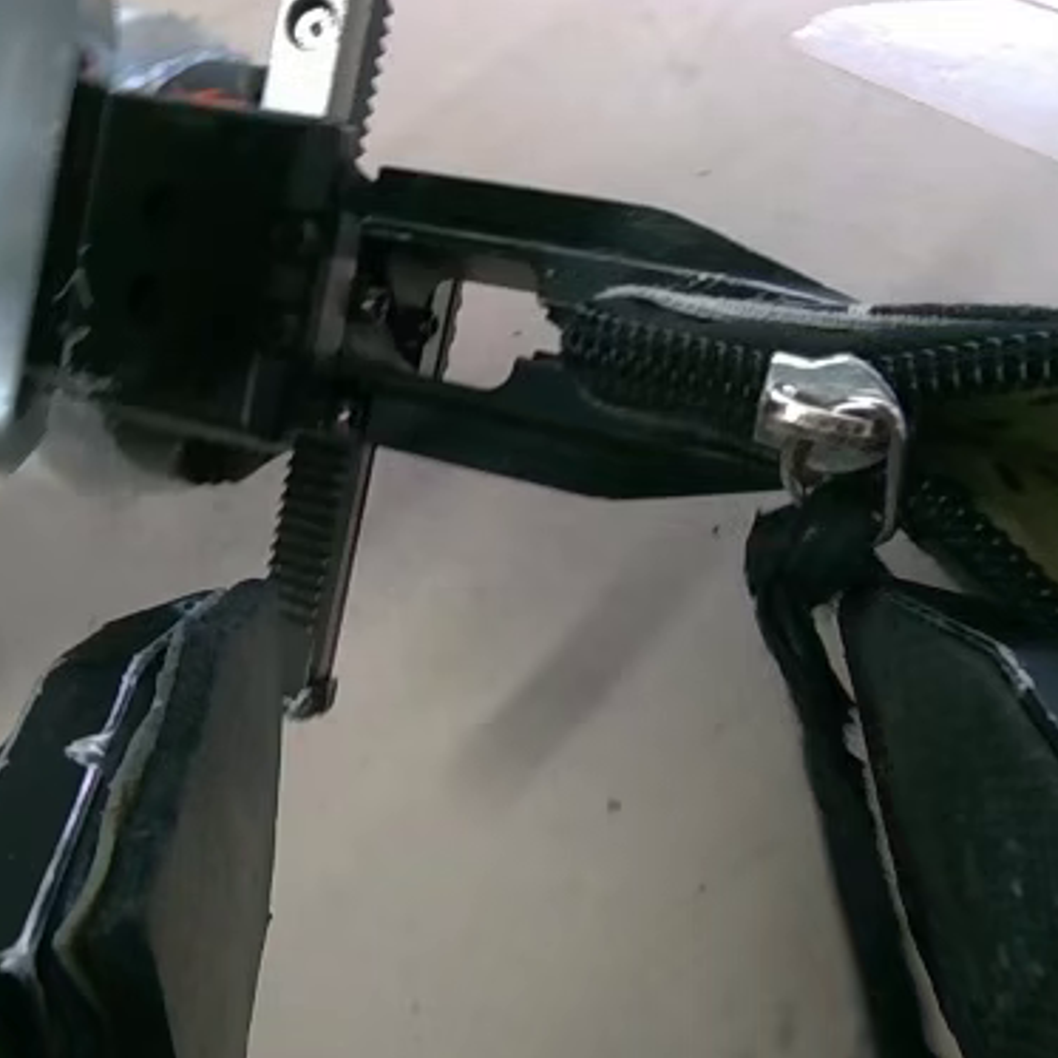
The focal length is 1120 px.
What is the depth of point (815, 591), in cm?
9.7
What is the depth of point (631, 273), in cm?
11.8
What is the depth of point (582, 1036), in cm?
15.9
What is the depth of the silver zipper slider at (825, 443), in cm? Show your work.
Real span ≈ 1.2 cm
Edges: (754, 434), (903, 454)
Span in pixels = √((903 - 754)² + (454 - 434)²) = 150 px
Depth = focal length × real span / span in pixels = 1120 × 1.2 / 150 = 9.0 cm
